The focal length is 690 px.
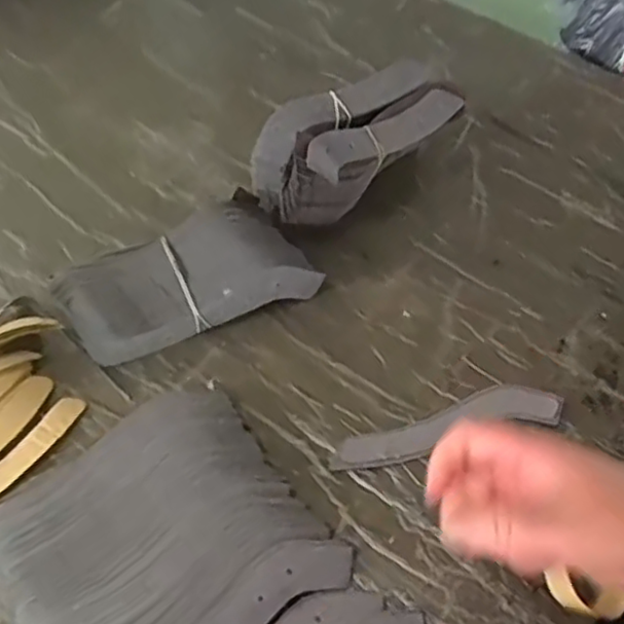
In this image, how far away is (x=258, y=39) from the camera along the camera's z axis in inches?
28.47

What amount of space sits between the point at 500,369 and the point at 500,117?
0.28m

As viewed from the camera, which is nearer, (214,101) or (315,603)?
(315,603)

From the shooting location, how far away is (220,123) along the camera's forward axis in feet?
2.14

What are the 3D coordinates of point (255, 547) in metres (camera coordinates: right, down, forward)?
(-0.032, 0.136, 0.388)

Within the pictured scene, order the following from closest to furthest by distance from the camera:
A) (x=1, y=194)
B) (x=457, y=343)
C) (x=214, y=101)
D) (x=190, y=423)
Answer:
(x=190, y=423) < (x=457, y=343) < (x=1, y=194) < (x=214, y=101)

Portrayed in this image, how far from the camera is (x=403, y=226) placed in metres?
0.57

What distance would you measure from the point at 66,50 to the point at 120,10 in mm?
82

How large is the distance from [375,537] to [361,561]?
0.02 metres

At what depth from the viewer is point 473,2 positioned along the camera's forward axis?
2.891 feet

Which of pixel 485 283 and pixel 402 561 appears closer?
pixel 402 561

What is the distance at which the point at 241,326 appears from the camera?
0.51 m

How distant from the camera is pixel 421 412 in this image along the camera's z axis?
1.518 feet

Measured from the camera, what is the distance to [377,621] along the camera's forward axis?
37.5 centimetres

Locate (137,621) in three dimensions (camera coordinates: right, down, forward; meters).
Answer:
(-0.096, 0.170, 0.372)

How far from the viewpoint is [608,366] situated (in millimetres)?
476

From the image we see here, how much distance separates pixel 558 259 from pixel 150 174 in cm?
35.3

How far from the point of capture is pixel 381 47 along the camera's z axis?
2.378 ft

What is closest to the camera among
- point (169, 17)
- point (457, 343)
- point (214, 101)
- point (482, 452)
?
point (482, 452)

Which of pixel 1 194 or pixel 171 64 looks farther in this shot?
pixel 171 64

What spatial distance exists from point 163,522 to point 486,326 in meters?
0.27

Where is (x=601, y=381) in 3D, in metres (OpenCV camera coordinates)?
(0.205, 0.049, 0.468)

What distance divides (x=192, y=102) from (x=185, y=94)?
15mm
